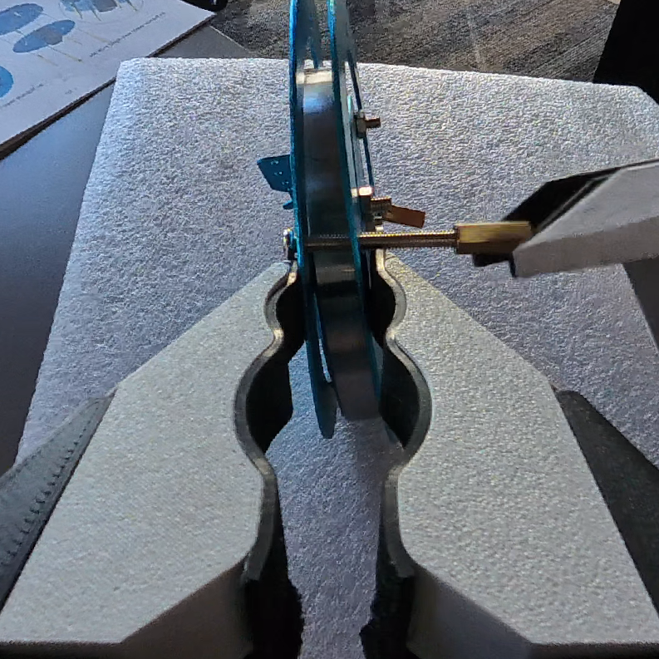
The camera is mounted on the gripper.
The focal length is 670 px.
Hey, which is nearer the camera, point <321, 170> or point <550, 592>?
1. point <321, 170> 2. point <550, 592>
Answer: 2. point <550, 592>
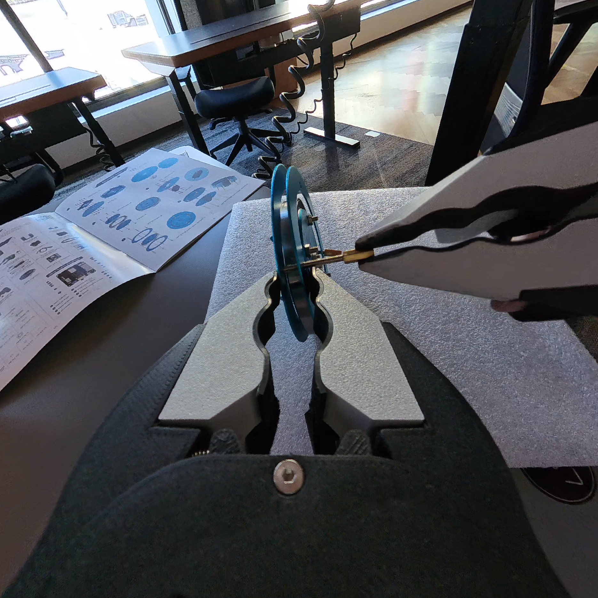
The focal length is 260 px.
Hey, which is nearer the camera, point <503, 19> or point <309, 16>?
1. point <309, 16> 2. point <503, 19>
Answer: 2. point <503, 19>
